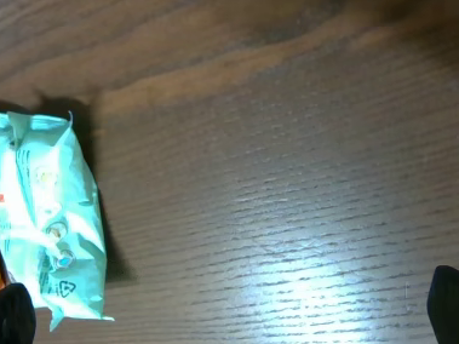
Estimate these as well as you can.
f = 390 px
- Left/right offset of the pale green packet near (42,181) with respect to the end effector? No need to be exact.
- Maybe 10 cm left.
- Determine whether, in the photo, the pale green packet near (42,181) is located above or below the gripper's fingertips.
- The pale green packet near (42,181) appears above the gripper's fingertips in the photo.
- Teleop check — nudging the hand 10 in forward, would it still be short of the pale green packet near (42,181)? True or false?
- False
